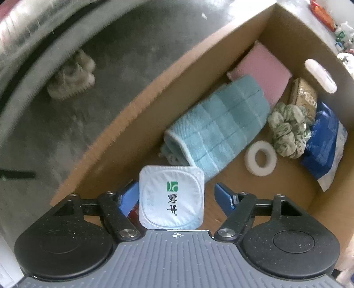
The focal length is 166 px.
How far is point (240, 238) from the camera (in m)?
0.058
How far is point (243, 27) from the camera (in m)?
0.129
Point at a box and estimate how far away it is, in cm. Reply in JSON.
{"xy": [155, 88], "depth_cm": 10.7}
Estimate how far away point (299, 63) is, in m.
0.199
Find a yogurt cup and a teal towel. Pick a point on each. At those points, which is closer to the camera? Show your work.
Yogurt cup: at (171, 198), depth ≈ 14.5 cm
Teal towel: at (218, 135), depth ≈ 19.0 cm
Depths: 14.5 < 19.0
Closer: yogurt cup
